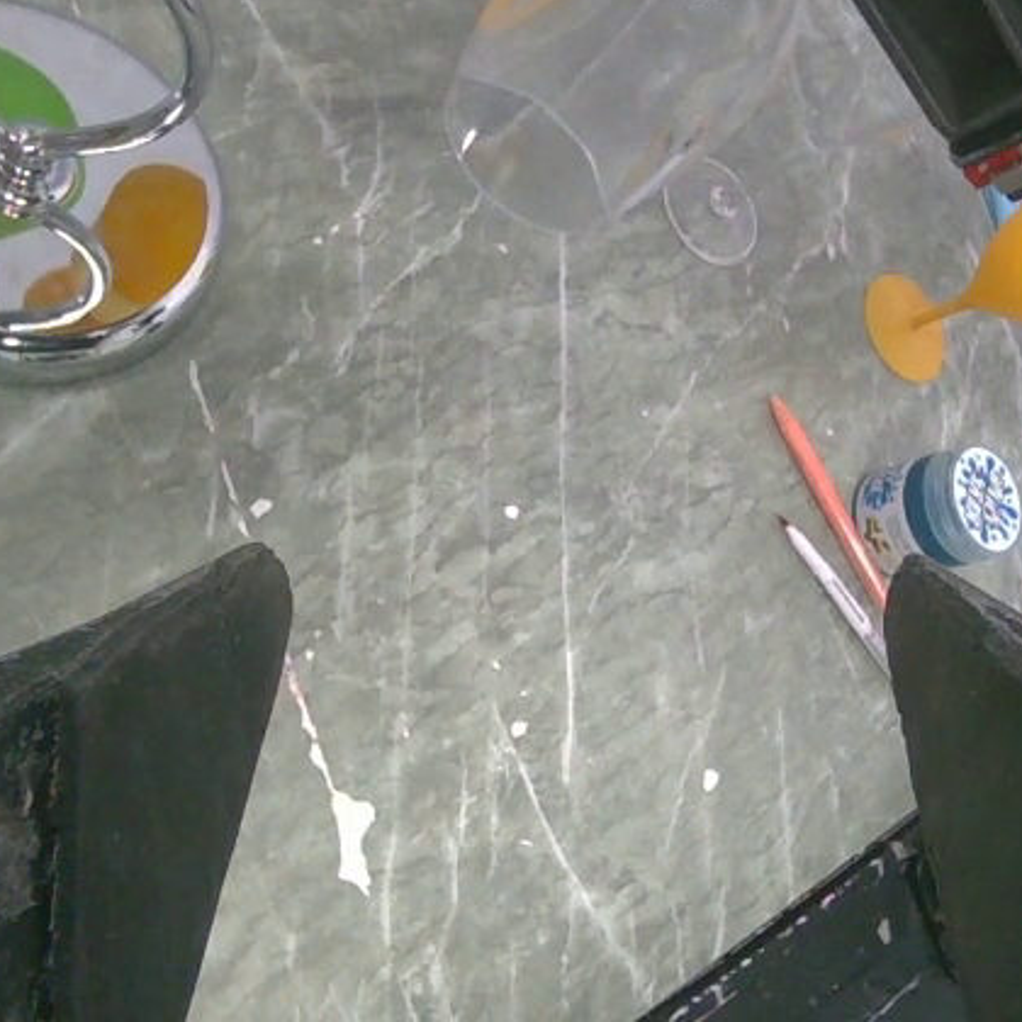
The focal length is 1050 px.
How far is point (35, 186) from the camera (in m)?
0.373
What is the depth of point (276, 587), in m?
0.145
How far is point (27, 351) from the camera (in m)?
0.369
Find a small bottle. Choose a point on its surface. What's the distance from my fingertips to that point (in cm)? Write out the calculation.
Where the fingertips would meet: at (584, 568), depth: about 14.9 cm
Small bottle: at (935, 509), depth: about 55.9 cm
Forward = object depth - fingertip depth = 55.9 - 14.9 = 41.0 cm
Right of the fingertips: about 17.0 cm
Down from the fingertips: about 1.7 cm
Distance = sqrt(forward^2 + right^2 + down^2) = sqrt(41.0^2 + 17.0^2 + 1.7^2) = 44.4 cm
